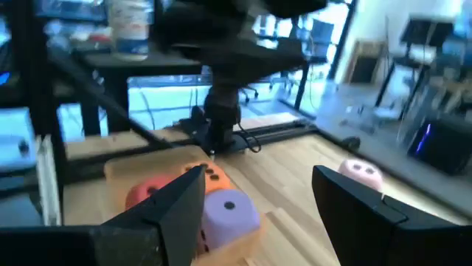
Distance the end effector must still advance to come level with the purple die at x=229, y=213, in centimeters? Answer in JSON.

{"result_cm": 18.5}

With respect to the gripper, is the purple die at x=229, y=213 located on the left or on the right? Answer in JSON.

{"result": "left"}

